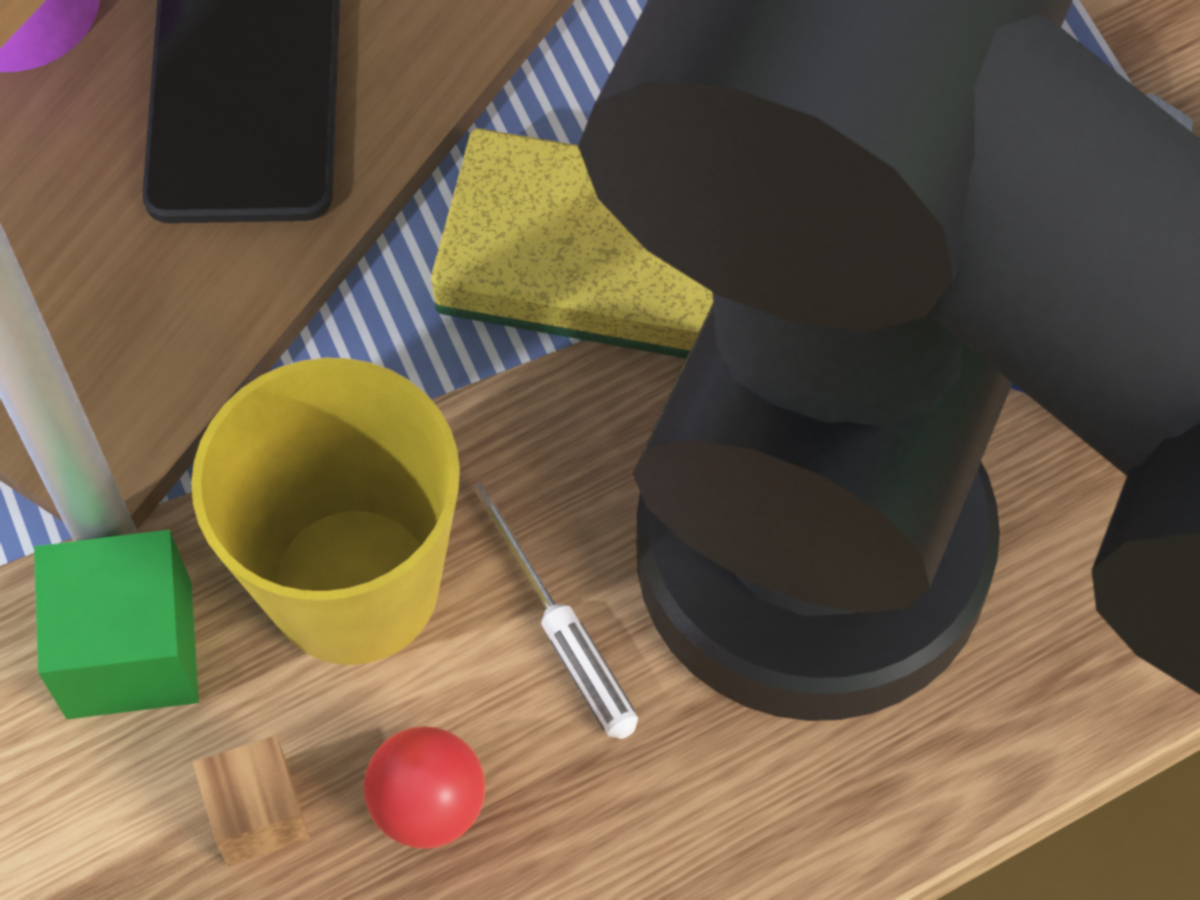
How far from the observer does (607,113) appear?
1.853 ft

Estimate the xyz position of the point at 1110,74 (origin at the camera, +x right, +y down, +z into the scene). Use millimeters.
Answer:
(119, -87, 571)

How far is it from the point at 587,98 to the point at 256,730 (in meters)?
0.280

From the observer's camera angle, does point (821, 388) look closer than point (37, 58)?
Yes

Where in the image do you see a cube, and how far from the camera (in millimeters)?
(251, 800), 797 millimeters

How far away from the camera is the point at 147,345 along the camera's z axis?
88.8cm

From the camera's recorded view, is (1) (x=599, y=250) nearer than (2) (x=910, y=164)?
No

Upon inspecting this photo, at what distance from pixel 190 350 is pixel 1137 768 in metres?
0.365

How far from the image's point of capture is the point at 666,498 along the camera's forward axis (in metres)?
0.740

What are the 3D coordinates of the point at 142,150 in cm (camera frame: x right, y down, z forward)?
(-17.2, -11.3, 92.4)

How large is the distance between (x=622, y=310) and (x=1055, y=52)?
0.330 metres

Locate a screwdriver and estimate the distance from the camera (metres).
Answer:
(572, 643), 0.837 metres

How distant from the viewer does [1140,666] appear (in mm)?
845

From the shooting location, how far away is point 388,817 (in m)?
0.792

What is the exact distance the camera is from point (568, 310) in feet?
2.895

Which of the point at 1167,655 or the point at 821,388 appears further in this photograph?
the point at 821,388

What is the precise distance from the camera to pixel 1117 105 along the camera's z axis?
1.850 feet

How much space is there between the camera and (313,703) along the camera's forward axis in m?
0.842

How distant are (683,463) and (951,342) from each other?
87 millimetres
